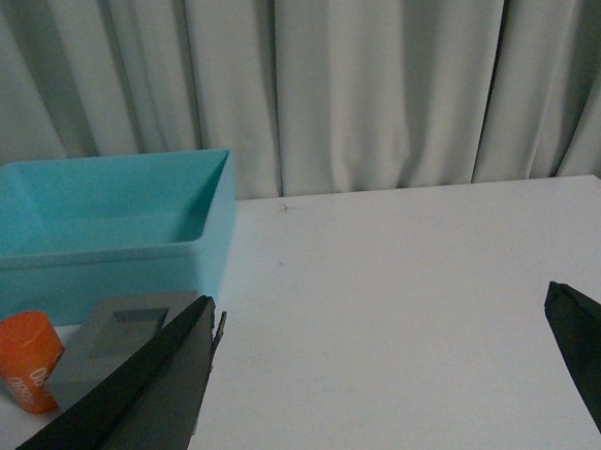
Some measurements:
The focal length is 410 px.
gripper close to the orange cylinder: should it move right or left to back off?
right
Would the fingers be to the right of the square-recess gray cube located at (120, 323) in this picture?
yes
Is 15 in of forward travel enough to carry the fingertips beyond the point where they line up with the square-recess gray cube located at (120, 323)?
yes
Which vertical direction in the image takes the gripper away from the orange cylinder, down or up?
up
Quick check: if the gripper pushes 3 in straight ahead, do the fingertips go beyond the orange cylinder?
no
